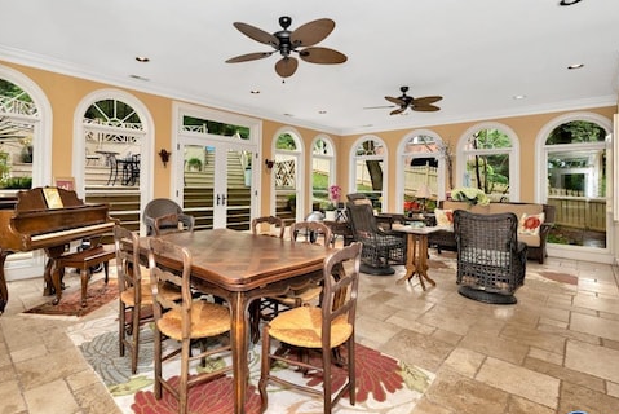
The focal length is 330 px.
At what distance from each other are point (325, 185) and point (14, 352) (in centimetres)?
717

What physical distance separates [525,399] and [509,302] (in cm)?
187

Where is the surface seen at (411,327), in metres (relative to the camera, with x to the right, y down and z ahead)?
(0.87, 1.04, 3.12)

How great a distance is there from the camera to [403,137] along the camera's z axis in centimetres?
808

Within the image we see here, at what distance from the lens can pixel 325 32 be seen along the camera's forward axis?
2.53m

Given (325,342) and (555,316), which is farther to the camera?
(555,316)

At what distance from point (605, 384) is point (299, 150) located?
6516 mm

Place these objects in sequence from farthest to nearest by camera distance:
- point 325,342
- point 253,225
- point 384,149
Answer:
point 384,149, point 253,225, point 325,342

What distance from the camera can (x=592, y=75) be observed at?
4.82 m

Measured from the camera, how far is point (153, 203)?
4.98 m

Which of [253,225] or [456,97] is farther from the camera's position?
[456,97]

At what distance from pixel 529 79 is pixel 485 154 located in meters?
2.41

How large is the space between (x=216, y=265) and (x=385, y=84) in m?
4.27

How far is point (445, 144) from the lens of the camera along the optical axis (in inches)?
295

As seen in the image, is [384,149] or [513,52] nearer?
[513,52]

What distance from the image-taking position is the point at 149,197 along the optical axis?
202 inches

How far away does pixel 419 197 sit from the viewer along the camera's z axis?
7628mm

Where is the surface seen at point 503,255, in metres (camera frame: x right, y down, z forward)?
(1.98, 0.48, 3.72)

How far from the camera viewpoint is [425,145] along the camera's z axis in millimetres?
7904

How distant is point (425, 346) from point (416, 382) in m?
0.55

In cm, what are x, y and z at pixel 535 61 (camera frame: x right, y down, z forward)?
(275, -181, 426)

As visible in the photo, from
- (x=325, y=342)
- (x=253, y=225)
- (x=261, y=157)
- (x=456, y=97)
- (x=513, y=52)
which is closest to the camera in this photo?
(x=325, y=342)

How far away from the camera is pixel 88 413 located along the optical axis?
1799 millimetres
